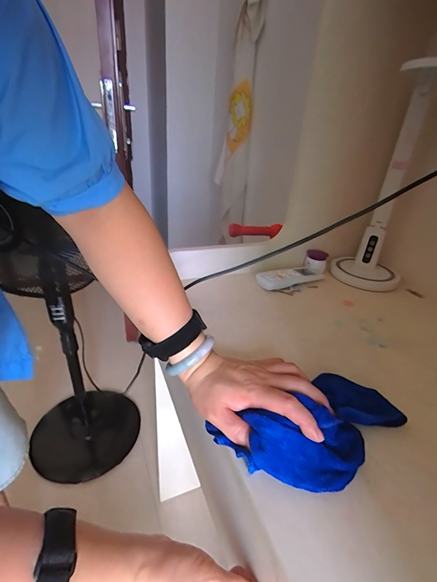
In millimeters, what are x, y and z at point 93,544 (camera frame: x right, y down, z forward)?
(-100, 203, 241)

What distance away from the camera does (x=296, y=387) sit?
0.31m

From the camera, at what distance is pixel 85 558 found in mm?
230

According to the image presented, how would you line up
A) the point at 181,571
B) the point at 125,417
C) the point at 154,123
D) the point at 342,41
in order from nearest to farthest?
1. the point at 181,571
2. the point at 342,41
3. the point at 125,417
4. the point at 154,123

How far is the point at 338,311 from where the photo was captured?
0.54 meters

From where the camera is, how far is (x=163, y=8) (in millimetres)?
1352

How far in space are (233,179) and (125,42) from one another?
1054mm

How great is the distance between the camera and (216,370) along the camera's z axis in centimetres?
33.0

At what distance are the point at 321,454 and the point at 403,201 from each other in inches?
17.70

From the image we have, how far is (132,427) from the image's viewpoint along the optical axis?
1.21 m

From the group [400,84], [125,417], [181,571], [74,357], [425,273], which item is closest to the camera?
[181,571]

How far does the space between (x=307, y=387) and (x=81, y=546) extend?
0.23 m

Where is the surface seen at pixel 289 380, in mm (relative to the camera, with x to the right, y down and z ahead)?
(75, 94, 317)

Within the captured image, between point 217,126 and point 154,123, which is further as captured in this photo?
point 154,123

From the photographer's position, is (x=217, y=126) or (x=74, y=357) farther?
(x=217, y=126)

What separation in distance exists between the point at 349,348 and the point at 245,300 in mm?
191

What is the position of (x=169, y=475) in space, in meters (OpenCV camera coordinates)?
(-0.125, 0.472, 0.768)

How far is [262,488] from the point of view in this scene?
269mm

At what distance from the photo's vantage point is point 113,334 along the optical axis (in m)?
1.46

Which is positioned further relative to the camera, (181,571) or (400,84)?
(400,84)

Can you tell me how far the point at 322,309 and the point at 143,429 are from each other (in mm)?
917

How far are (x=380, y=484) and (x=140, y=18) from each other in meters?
2.12

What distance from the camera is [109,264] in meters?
0.29
